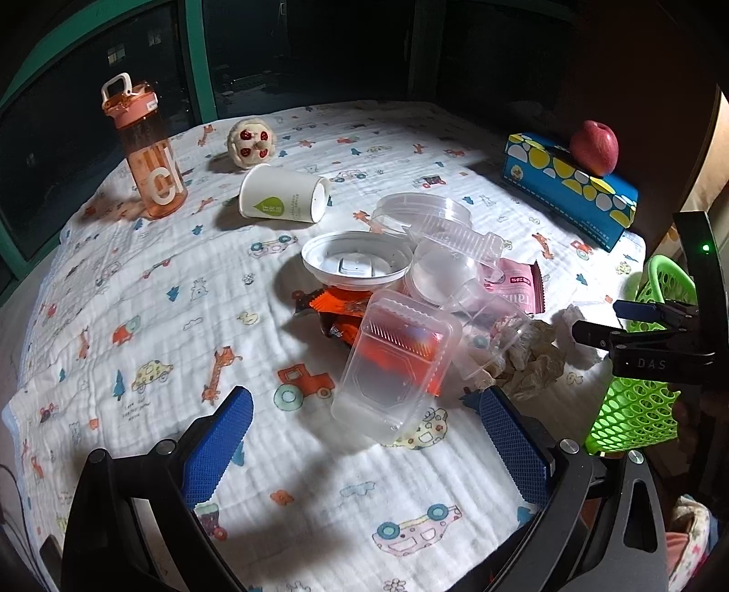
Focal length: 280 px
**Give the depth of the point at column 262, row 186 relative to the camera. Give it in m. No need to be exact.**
0.27 m.

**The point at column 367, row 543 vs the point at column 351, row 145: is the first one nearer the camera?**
Yes.

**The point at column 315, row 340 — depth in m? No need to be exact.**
0.22 m.

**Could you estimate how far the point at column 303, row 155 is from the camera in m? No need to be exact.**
0.42 m.

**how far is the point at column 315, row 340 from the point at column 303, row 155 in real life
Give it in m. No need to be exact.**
0.36 m.

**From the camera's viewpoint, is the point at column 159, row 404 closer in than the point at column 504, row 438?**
No.

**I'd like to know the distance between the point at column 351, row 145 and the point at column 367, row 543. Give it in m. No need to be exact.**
0.55 m.

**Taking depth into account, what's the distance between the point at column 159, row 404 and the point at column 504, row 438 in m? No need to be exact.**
0.24 m.

